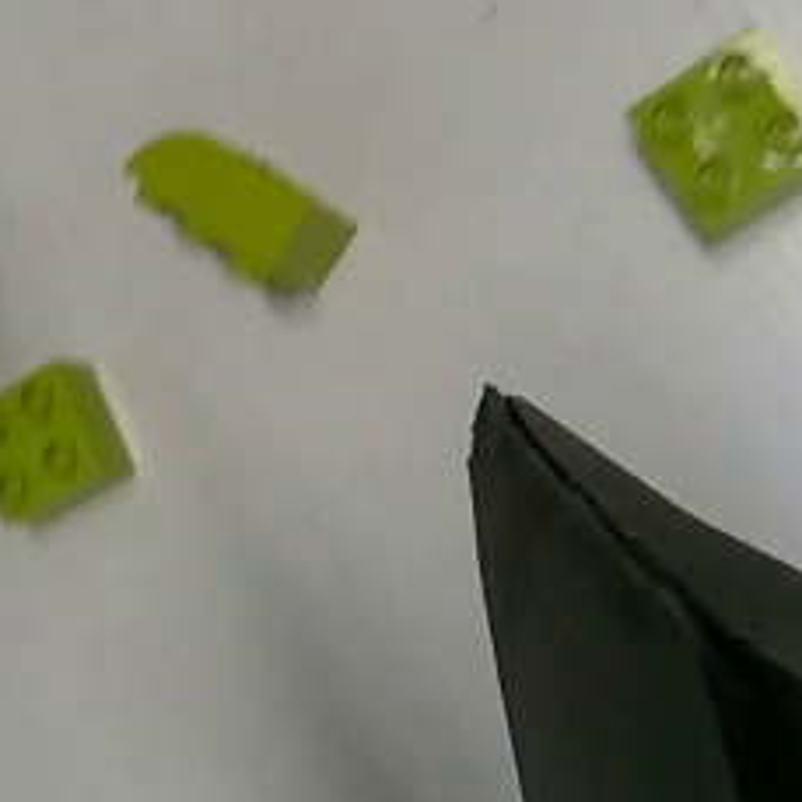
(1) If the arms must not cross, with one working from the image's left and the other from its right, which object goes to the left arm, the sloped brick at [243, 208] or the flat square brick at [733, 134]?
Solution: the sloped brick
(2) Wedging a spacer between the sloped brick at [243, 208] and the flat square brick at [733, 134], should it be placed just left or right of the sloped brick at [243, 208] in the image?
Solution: right
